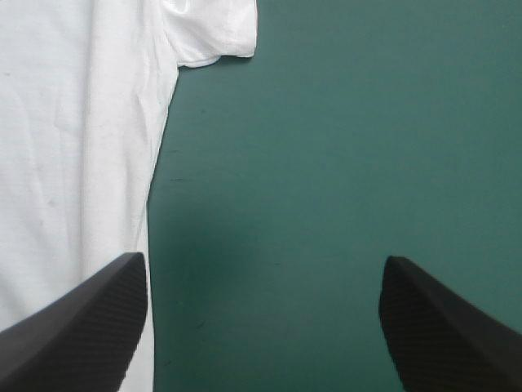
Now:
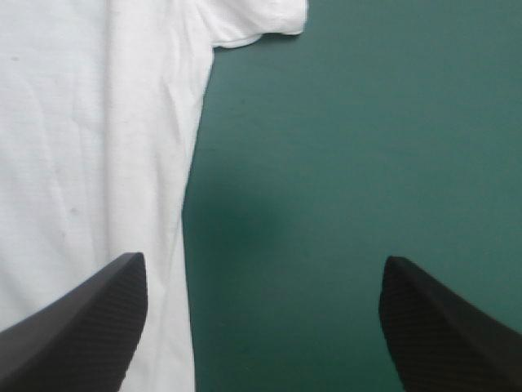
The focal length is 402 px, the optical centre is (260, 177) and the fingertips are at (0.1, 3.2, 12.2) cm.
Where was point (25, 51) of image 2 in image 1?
[16, 68]
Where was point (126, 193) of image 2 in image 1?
[99, 186]
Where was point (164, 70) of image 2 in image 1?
[135, 84]
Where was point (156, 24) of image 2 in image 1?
[129, 45]
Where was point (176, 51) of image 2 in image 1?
[146, 68]
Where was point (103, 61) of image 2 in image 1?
[84, 78]
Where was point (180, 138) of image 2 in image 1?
[147, 139]
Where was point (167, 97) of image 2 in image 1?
[137, 106]
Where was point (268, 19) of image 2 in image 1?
[224, 43]
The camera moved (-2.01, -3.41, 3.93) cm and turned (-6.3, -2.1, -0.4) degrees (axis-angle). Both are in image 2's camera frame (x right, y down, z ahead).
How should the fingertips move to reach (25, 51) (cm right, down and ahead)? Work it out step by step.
In image 1: (16, 68)
Lens distortion: small
Corrected for the turn = (16, 68) rotated by (6.3, 2.1, 0.4) degrees = (28, 20)
Disparity in y = 20 − 51 = -31 px
Pixels from centre = 20 − 177 = -157 px
Depth = (focal length × move down − pixels from centre × move ahead) ÷ disparity = (402 × (-3.41) − (-157) × 3.93) ÷ (-31) = (-1370.82 − (-617.01)) ÷ (-31) = -753.81 ÷ (-31) = 24.3 cm
Right of the camera ≈ -14.0 cm
Down from the camera ≈ -7.5 cm
Offset = (right, down, depth) − fingertips = (-14.0, -7.5, 24.3) − (0.1, 3.2, 12.2) = (-14.1, -10.7, 12.1) cm
Would the fingertips close on that exact spot? no
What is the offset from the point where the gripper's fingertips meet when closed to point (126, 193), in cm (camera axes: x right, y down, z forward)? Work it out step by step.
In image 1: (99, 186)
Lens distortion: small
Corrected for the turn = (99, 186) rotated by (6.3, 2.1, 0.4) degrees = (115, 141)
Disparity in y = 141 − 193 = -52 px
Pixels from centre = 141 − 177 = -36 px
Depth = (focal length × move down − pixels from centre × move ahead) ÷ disparity = (402 × (-3.41) − (-36) × 3.93) ÷ (-52) = (-1370.82 − (-141.48)) ÷ (-52) = -1229.34 ÷ (-52) = 23.6 cm
Right of the camera = (x − centre x) × depth ÷ focal length = (126 − 260) × 23.6 ÷ 402 = -7.9 cm
Down from the camera = (y − centre y) × depth ÷ focal length = (193 − 177) × 23.6 ÷ 402 = 0.9 cm
Offset = (right, down, depth) − fingertips = (-7.9, 0.9, 23.6) − (0.1, 3.2, 12.2) = (-8.0, -2.3, 11.4) cm
Would the fingertips close on that exact spot? no
